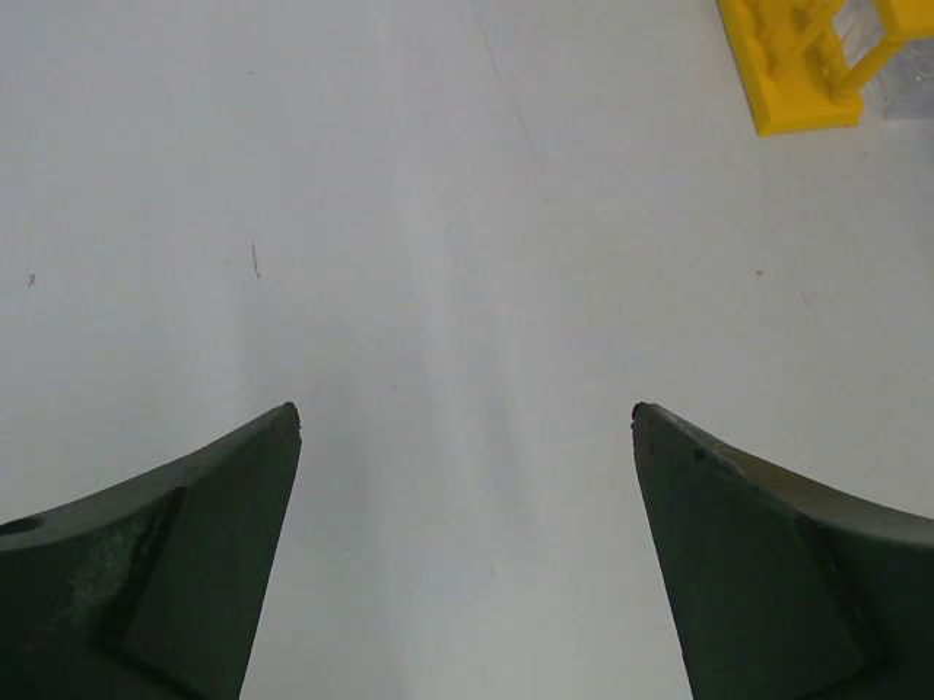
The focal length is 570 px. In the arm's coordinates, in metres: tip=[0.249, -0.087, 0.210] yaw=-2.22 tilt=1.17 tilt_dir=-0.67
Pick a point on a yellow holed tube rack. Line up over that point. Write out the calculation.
Yellow holed tube rack: pixel (799, 79)
Spot straight below the gripper: (454, 480)
Offset right in the picture ≈ 0.247 m
Offset up in the picture ≈ 0.282 m
Picture right, in the arm's axes = (cos(yaw), sin(yaw)) = (cos(-2.22), sin(-2.22)) = (-0.605, -0.797)
Picture up, in the arm's axes = (-sin(yaw), cos(yaw)) = (0.797, -0.605)
Move = offset right × picture right + offset up × picture up = 0.247 × (-0.605, -0.797) + 0.282 × (0.797, -0.605) = (0.075, -0.367) m
New position = tip + move = (0.249, -0.087) + (0.075, -0.367) = (0.324, -0.454) m
Distance to move = √(0.075² + (-0.367)²) = 0.375 m
Lined up before moving (within 0.02 m)? 0.375 ≥ 0.02, so no
